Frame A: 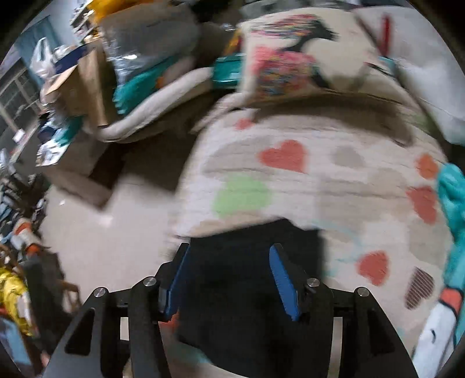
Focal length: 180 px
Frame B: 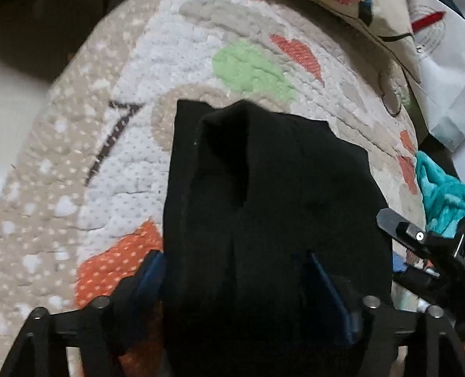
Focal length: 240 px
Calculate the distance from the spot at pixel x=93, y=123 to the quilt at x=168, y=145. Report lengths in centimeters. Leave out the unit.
5.2
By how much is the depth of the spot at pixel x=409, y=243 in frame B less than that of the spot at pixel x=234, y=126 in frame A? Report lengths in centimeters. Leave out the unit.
25.2
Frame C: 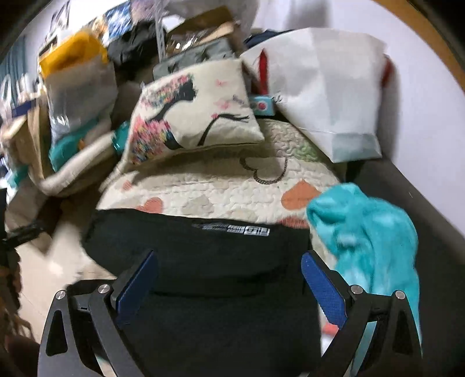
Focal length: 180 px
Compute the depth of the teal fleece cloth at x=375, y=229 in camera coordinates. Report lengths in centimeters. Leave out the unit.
18.3
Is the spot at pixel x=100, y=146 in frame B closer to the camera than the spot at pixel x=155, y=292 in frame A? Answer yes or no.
no
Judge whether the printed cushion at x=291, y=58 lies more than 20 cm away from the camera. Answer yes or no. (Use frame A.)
yes
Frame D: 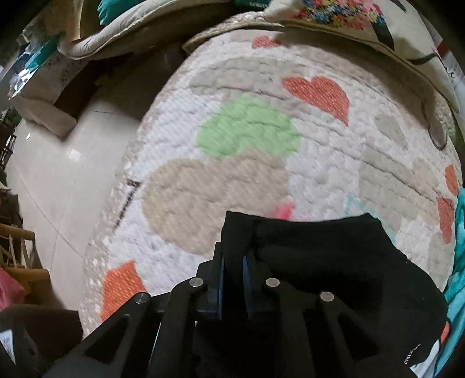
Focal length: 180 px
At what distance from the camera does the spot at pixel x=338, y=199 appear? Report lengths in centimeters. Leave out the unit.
15.1
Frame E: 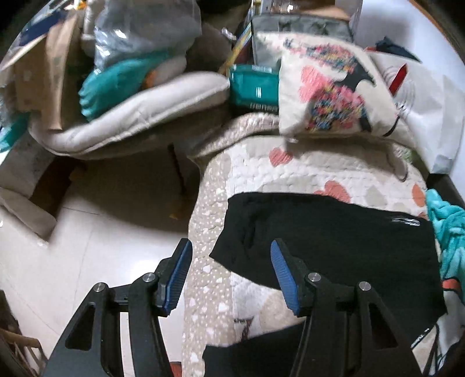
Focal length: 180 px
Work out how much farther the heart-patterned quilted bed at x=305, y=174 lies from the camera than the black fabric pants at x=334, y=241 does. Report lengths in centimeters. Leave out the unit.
7.4
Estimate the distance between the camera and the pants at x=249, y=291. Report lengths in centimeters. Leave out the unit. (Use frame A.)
18.9
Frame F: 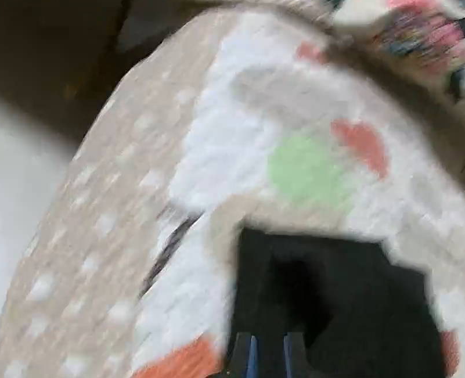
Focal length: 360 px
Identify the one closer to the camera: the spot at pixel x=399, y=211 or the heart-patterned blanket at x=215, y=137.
heart-patterned blanket at x=215, y=137
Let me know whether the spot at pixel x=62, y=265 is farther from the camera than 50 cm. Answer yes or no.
no
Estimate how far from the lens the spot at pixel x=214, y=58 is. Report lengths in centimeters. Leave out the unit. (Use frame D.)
19.9
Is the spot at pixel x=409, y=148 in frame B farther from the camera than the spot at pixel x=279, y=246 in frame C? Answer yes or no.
yes
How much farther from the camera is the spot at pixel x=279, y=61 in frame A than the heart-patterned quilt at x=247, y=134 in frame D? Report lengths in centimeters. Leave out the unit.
9.8
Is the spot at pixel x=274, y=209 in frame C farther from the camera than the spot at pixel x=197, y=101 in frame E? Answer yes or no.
yes
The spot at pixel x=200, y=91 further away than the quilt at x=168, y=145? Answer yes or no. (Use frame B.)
yes
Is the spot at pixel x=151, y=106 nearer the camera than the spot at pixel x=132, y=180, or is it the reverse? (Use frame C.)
spot at pixel x=151, y=106
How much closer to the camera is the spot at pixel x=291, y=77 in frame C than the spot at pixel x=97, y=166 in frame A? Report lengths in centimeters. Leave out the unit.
51.6
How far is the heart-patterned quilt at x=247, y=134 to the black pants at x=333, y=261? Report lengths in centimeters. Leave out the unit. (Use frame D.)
13.8
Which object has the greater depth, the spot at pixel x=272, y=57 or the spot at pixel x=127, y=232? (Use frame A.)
spot at pixel x=127, y=232
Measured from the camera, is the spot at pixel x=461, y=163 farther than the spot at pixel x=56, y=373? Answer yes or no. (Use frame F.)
yes
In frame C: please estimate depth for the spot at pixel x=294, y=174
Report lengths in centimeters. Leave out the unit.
41.2
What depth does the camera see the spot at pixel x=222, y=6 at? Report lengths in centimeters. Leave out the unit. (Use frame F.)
39.6
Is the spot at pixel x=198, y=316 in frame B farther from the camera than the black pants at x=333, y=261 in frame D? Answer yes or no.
no
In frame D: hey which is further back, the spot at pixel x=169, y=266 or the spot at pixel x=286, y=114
spot at pixel x=286, y=114
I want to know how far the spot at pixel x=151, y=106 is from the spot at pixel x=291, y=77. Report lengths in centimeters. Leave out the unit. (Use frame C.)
35.8
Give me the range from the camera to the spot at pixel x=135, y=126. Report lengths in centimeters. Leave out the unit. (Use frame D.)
58.4
